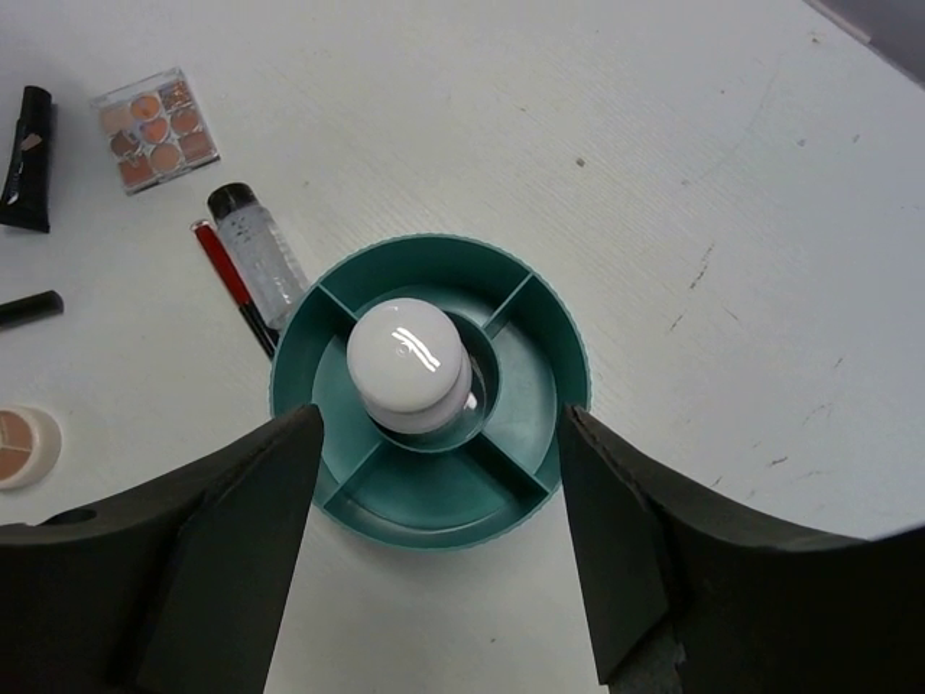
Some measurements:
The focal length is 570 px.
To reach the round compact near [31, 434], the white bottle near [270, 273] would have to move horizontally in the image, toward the left.
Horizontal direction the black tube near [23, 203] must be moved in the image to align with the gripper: right.
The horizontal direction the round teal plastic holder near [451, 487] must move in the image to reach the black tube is left.
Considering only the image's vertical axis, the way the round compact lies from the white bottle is down.
